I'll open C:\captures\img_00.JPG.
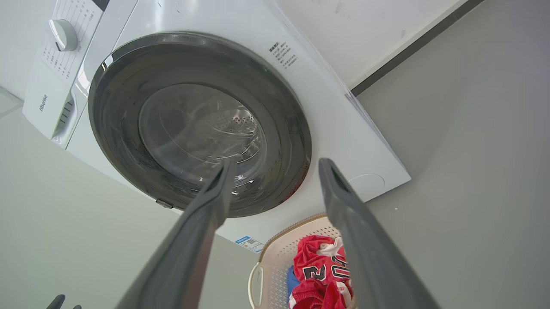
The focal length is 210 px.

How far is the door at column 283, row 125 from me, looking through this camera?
421 millimetres.

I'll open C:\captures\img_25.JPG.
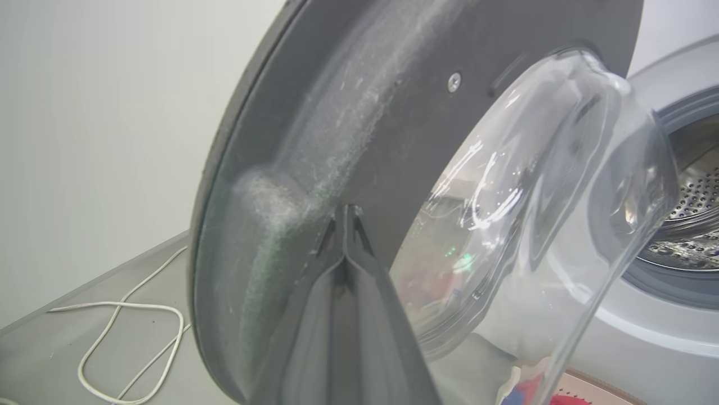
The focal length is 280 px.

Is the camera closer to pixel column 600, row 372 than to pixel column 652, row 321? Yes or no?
No.

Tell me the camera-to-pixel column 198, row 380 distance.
552 millimetres.

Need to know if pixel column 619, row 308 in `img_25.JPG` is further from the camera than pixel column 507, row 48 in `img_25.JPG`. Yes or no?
Yes.

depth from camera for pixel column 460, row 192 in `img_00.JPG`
482 millimetres.

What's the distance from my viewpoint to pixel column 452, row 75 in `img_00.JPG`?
684 millimetres.

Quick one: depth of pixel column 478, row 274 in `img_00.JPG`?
377 millimetres.

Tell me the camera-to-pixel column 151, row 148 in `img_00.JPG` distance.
536 millimetres.

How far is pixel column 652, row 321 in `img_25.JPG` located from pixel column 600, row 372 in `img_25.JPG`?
148 millimetres.

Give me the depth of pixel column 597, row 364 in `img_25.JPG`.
490 millimetres.

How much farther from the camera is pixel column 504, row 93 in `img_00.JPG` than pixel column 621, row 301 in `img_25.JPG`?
88 millimetres.

